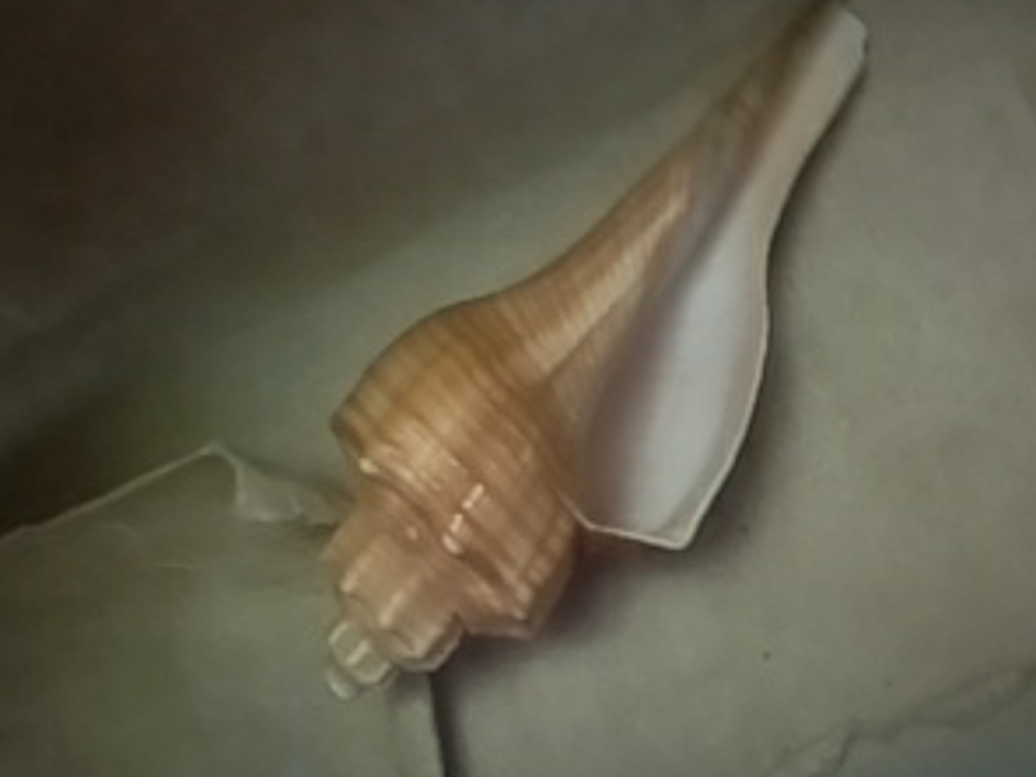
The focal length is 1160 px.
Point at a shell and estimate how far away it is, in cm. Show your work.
Location: (568, 400)
Edges: (535, 277), (712, 499)
Size in the image = sqrt((712 - 535)**2 + (499 - 277)**2) = 284 px
Real size ~ 2.7 cm
Depth = focal length * real size / size in the image = 1160 * 2.7 / 284 = 11.0 cm
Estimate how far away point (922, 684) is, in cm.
11.8
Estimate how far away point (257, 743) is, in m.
0.132
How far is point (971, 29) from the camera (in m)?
0.117
